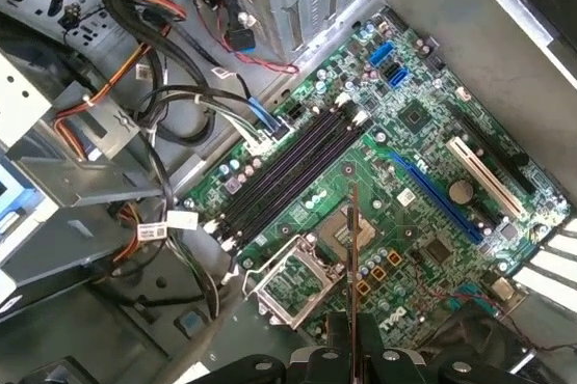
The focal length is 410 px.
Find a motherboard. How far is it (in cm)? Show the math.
Pixel: (459, 206)
Opposite edges: (271, 321), (487, 111)
Size in pixels = sqrt((487 - 271)^2 + (321 - 111)^2) = 301 px
Physical size: about 25.2 cm
Distance = focal length * physical size / size in pixels = 410 * 25.2 / 301 = 34.3 cm
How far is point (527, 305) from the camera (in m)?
0.309
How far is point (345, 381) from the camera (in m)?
0.099
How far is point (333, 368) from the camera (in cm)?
10.8
